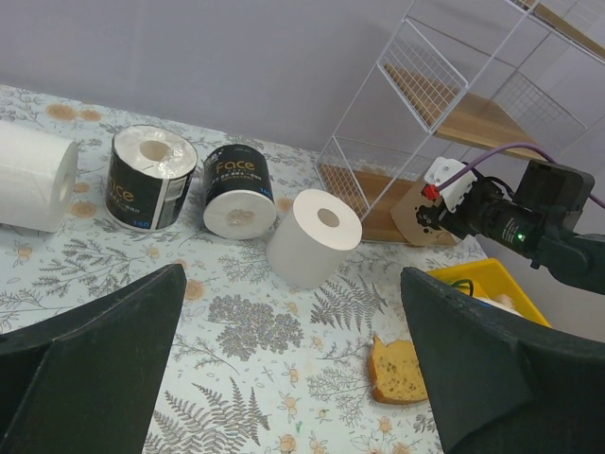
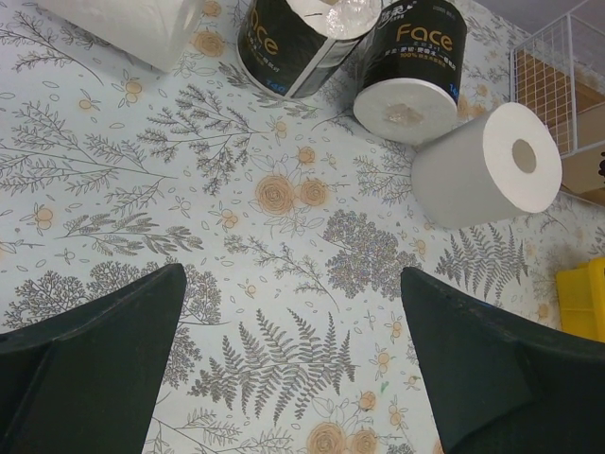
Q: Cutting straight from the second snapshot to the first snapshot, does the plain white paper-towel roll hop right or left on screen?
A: left
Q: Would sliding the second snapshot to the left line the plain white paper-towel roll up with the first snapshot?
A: yes
